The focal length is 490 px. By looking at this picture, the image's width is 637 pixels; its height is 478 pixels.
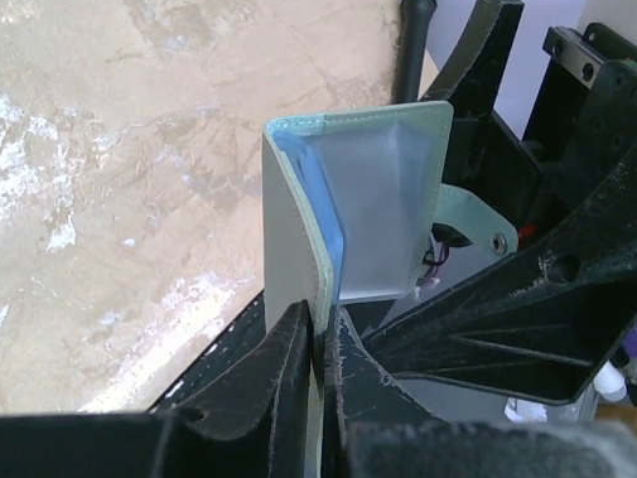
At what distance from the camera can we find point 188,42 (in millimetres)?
460

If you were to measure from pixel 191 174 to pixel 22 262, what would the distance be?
14.9 cm

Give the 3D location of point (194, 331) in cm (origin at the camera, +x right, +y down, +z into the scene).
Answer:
(-10.3, 7.7, 41.8)

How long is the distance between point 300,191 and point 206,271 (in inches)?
11.79

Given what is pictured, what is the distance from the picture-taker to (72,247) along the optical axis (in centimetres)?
37.0

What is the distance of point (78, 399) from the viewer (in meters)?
0.36

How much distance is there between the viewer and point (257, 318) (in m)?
0.46

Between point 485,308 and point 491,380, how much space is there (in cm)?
4.0

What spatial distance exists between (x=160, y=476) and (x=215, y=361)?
395 mm

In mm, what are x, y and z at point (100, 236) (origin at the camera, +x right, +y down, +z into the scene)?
(-167, -2, 384)

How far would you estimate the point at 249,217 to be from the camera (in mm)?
470

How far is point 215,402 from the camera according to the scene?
78mm

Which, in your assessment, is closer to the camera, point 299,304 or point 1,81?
point 299,304

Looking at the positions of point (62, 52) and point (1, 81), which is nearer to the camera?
point (1, 81)

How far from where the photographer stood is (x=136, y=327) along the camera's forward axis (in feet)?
1.28

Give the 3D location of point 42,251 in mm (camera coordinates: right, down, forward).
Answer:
(-196, 9, 358)

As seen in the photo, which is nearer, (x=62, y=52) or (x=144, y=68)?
(x=62, y=52)

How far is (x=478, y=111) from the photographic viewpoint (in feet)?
0.66

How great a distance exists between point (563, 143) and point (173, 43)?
14.73 inches

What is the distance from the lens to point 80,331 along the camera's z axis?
0.36 metres

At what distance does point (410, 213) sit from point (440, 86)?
5.6cm

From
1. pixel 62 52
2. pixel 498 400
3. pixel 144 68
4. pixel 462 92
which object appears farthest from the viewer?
pixel 498 400

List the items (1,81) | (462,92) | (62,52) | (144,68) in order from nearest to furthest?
(462,92) → (1,81) → (62,52) → (144,68)
